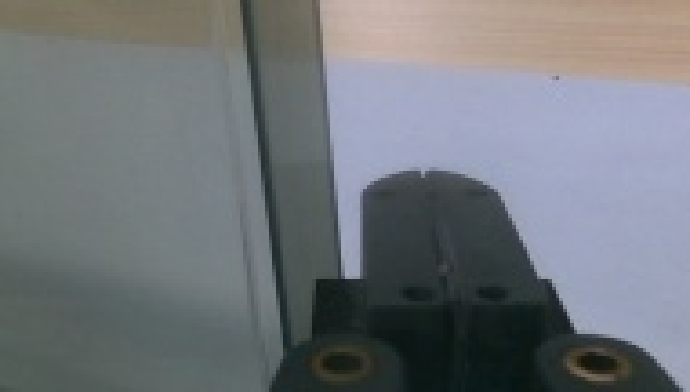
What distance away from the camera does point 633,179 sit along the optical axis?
0.18 metres

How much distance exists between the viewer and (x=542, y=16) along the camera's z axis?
0.26 meters

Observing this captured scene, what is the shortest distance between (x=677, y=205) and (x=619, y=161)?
0.060 feet

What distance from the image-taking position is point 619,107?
0.20 m

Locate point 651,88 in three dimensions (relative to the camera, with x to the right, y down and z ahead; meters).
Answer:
(0.077, -0.027, 0.196)

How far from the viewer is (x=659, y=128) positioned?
0.19m

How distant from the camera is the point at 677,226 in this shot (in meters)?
0.17

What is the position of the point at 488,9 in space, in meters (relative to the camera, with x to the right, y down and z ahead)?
(0.049, -0.064, 0.270)

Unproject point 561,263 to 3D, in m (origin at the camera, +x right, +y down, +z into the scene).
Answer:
(0.048, 0.015, 0.175)

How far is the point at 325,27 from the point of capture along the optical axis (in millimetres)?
295

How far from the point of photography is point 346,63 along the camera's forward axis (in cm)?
24.0

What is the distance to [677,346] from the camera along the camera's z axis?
0.15m

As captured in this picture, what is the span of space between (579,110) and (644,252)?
4.5cm

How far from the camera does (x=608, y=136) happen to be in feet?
0.63
